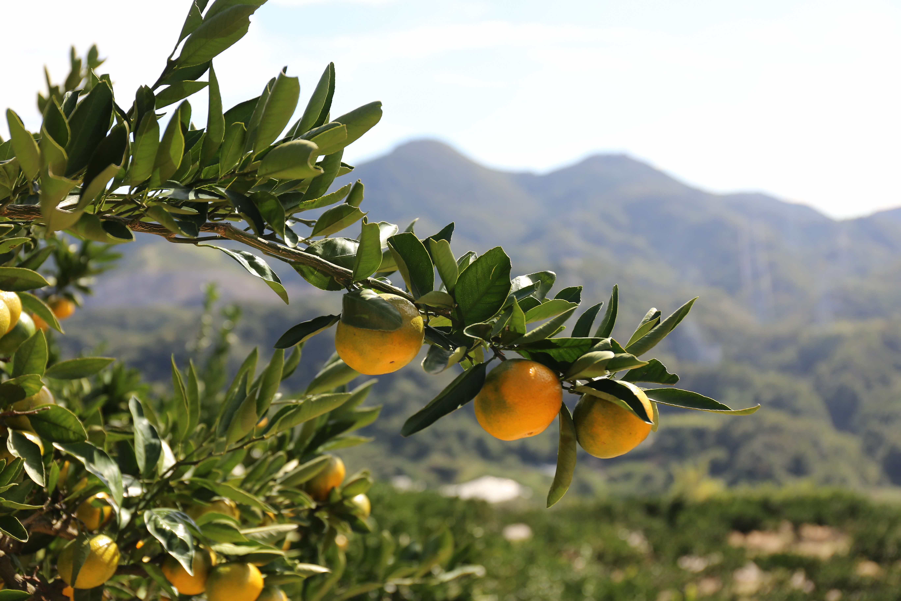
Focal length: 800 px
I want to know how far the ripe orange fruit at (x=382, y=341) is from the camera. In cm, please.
~58.0 cm
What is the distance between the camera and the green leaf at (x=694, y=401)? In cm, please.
~57.1 cm
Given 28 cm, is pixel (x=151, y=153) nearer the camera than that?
no
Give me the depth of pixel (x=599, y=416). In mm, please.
~594 mm
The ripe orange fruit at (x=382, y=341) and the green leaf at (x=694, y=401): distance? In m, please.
~0.227 m
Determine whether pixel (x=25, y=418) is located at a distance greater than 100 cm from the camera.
no
